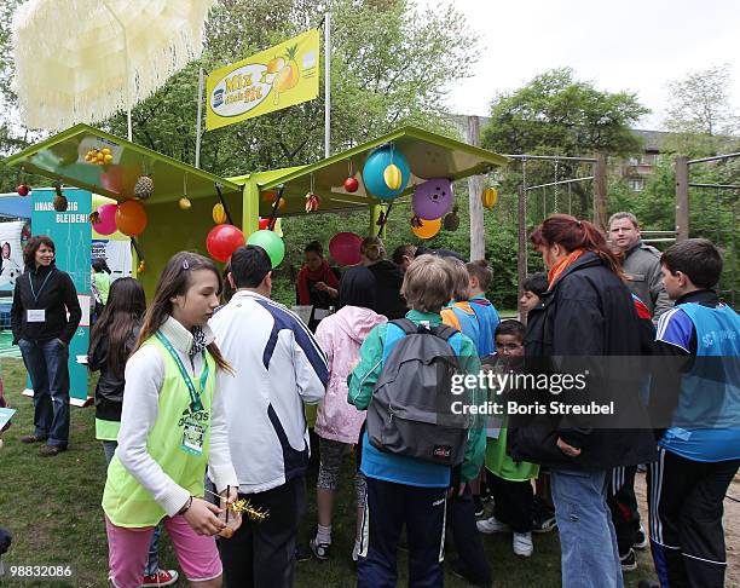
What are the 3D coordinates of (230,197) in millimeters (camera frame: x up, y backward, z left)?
(1018, -5898, 1479)

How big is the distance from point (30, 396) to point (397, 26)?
54.1 ft

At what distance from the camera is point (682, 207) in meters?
6.15

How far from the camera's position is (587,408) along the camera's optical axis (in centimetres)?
225

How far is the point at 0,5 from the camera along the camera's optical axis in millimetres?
14938

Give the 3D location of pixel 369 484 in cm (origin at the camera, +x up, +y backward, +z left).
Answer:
(-80, -235, 0)

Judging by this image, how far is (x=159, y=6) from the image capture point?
17.4 feet

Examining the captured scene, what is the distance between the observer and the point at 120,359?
297 cm

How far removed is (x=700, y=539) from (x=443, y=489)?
1.24 m

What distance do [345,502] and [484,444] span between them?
2.01m

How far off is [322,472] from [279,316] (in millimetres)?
1442

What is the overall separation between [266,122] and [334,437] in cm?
1294

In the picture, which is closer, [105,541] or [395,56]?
[105,541]

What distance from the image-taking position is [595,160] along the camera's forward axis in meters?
7.60

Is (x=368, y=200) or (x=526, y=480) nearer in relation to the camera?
(x=526, y=480)

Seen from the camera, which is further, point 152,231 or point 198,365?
point 152,231

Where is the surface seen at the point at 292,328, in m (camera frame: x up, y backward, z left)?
(-0.14, -2.31, 0.32)

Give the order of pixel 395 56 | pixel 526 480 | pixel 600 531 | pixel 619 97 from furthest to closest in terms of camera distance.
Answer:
pixel 619 97, pixel 395 56, pixel 526 480, pixel 600 531

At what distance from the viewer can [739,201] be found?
38.6ft

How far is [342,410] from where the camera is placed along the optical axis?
320 cm

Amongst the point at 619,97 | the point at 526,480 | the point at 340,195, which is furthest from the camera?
the point at 619,97

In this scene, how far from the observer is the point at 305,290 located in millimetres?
5711

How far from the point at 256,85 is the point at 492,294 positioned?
58.1 feet
